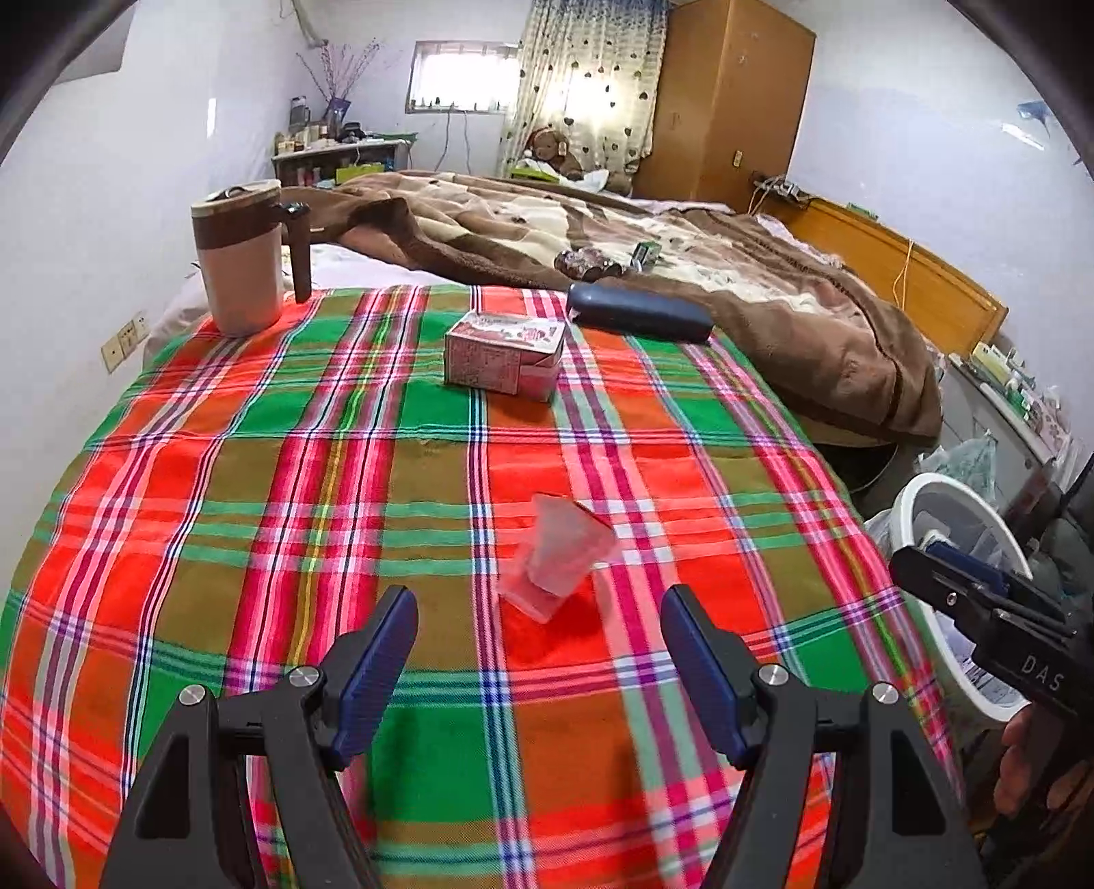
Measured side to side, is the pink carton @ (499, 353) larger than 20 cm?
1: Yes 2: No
2: No
